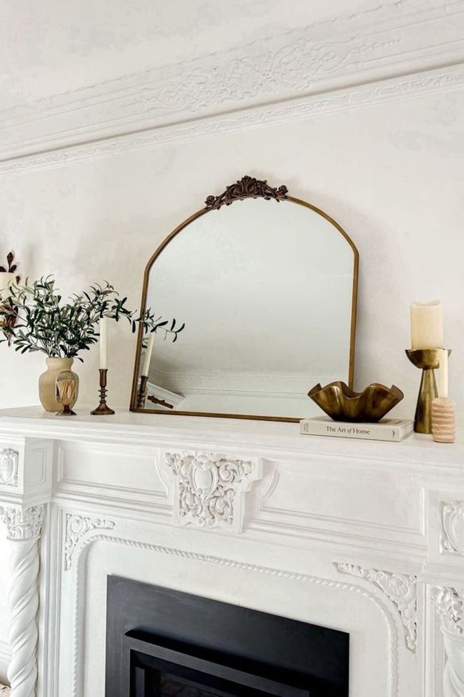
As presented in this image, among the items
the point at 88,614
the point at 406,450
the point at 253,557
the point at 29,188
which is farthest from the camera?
the point at 29,188

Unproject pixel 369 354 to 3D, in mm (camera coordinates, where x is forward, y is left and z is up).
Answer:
(1582, -423, -17)

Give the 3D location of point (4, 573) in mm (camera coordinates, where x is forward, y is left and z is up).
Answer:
(2223, 984, -972)

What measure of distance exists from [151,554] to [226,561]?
11.7 inches

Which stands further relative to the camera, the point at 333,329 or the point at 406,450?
the point at 333,329

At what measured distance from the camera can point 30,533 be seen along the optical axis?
190 centimetres

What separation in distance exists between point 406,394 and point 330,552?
0.51m

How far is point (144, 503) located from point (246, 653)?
560 millimetres

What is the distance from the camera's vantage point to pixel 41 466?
191cm

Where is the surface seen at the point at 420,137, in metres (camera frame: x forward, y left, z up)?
(1.56, -0.58, 0.64)

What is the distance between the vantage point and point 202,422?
5.24ft

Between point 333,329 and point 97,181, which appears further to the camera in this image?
point 97,181

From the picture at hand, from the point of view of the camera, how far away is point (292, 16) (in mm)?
1654

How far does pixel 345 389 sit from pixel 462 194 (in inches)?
27.1

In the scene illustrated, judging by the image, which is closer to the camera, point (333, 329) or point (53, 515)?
point (333, 329)

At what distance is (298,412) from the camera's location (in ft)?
5.22

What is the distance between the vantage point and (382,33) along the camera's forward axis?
5.30ft

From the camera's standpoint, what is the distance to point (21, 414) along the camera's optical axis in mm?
1776

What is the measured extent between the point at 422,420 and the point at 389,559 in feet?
1.27

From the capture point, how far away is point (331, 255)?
1632 millimetres

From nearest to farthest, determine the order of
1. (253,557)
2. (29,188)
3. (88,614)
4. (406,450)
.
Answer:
(406,450) < (253,557) < (88,614) < (29,188)

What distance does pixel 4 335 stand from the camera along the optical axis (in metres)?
2.26

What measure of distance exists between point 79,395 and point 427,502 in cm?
139
